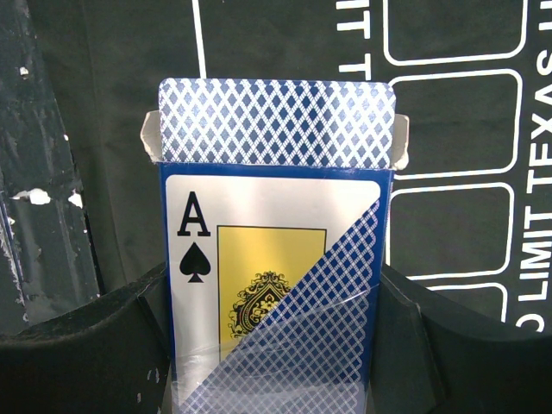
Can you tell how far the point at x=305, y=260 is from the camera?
10.8cm

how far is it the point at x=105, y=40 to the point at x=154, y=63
3.6cm

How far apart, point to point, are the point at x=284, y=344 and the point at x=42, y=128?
25.6cm

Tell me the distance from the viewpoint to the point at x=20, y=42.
26.1cm

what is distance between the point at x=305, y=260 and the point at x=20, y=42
27.5cm

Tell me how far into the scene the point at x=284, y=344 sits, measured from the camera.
11.5cm

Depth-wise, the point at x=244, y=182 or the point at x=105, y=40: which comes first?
The point at x=244, y=182

